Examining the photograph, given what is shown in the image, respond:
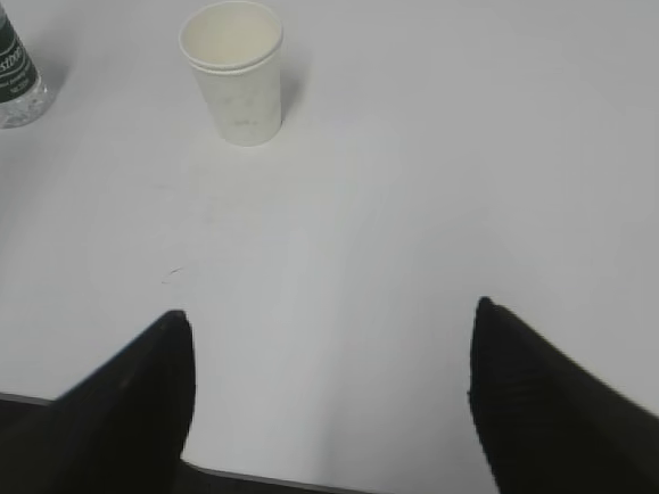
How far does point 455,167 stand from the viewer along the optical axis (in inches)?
16.92

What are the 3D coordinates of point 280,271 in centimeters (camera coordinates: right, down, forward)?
(-3.4, 1.7, 38.5)

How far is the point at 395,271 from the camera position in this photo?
0.38 meters

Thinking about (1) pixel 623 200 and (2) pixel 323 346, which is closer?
(2) pixel 323 346

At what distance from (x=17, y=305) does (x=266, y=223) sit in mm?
172

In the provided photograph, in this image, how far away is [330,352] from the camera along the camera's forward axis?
0.35 metres

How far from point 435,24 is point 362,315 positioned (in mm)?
311

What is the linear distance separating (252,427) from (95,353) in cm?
11.2

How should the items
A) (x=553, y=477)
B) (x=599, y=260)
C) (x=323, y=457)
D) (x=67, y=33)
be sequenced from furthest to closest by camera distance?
(x=67, y=33) → (x=599, y=260) → (x=323, y=457) → (x=553, y=477)

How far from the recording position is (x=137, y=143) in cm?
45.1

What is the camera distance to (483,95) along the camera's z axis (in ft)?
1.55

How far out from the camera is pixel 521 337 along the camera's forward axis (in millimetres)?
98

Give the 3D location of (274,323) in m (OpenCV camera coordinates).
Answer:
(-0.035, 0.050, 0.364)

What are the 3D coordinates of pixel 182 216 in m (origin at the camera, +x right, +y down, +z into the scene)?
(-0.108, -0.022, 0.412)

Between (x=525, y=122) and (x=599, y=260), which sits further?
(x=525, y=122)

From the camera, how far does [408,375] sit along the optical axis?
34.4 centimetres

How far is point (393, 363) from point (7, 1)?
522mm

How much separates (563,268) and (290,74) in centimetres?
27.9

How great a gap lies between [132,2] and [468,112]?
0.35 meters

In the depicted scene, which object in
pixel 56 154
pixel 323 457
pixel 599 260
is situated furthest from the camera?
pixel 56 154

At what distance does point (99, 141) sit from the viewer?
453 millimetres

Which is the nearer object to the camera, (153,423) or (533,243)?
(153,423)

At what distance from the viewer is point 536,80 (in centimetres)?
48.0
